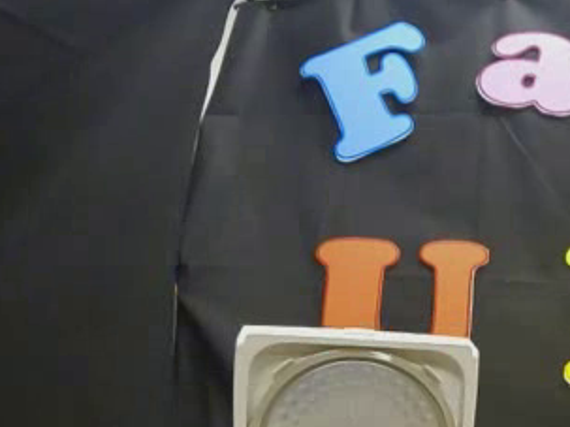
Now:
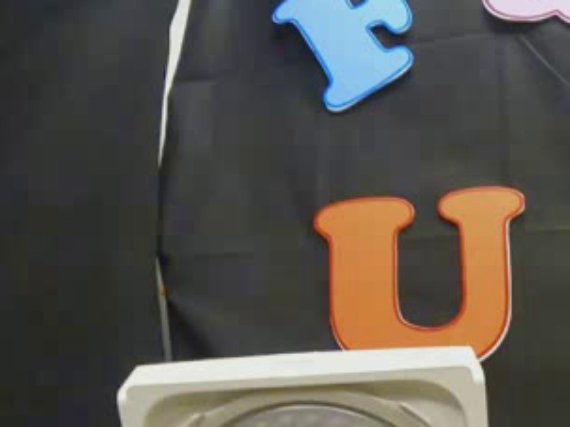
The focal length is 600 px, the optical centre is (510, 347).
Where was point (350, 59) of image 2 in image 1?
[361, 119]
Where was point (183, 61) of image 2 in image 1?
[217, 95]
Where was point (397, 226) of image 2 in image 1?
[385, 264]
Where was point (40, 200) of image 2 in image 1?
[83, 196]
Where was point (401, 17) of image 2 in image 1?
[408, 89]
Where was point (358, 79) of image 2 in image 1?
[365, 138]
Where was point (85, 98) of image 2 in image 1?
[130, 113]
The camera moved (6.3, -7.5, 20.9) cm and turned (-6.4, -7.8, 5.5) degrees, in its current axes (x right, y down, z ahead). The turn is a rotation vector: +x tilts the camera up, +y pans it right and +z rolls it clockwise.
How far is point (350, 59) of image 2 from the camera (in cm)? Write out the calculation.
Match in image 1: (361, 119)
Lens distortion: too large to triangulate
Depth by eye ≈ 89.5 cm
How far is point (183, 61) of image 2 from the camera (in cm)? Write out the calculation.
Match in image 1: (217, 95)
Lens distortion: too large to triangulate
Depth by eye ≈ 91.9 cm
